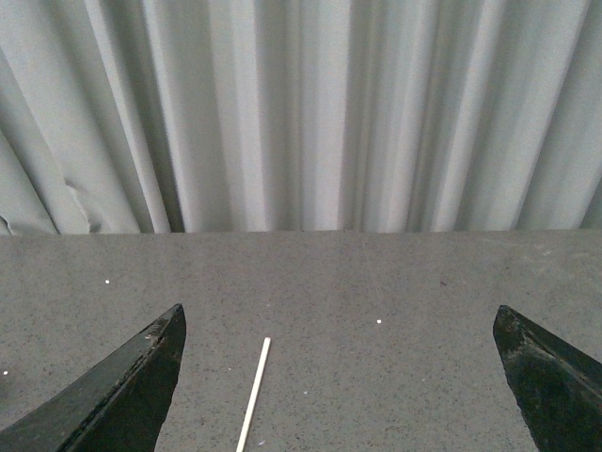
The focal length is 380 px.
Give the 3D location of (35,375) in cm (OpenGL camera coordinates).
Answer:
(-30.7, -16.7, -42.7)

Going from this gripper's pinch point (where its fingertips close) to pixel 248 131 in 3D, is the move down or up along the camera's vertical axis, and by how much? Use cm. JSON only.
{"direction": "up", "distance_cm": 18.8}

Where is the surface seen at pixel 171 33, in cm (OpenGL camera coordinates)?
(-18.9, 28.6, -54.0)

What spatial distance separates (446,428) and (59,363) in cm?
43.8

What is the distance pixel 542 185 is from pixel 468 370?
428 millimetres

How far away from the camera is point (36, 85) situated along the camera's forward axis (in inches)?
21.32

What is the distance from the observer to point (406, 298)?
0.534 meters

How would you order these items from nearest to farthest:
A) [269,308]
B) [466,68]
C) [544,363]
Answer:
[544,363]
[269,308]
[466,68]

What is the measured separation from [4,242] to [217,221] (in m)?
0.384

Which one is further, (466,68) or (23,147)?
(23,147)

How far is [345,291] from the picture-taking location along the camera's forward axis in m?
0.550

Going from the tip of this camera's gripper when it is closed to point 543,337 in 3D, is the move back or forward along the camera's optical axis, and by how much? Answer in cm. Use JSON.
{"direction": "back", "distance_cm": 1.7}

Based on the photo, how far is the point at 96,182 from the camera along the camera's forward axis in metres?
0.643

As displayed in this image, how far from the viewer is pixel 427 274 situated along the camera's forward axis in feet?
1.915

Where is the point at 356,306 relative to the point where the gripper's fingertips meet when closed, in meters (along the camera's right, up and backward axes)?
(0.068, -0.083, -0.421)

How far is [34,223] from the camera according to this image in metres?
0.690

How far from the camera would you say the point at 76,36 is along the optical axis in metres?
0.537

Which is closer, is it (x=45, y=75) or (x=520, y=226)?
(x=45, y=75)

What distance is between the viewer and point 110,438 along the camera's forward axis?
0.067 meters

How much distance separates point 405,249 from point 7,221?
2.383 ft

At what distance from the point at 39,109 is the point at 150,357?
0.641 m

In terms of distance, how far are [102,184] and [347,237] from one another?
44.0 centimetres

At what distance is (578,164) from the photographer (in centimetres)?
64.3

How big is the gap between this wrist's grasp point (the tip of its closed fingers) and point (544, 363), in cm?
4.9

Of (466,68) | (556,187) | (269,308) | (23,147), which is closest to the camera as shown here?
(269,308)

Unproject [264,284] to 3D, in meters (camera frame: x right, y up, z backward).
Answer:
(-0.055, -0.082, -0.565)

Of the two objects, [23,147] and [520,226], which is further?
[520,226]
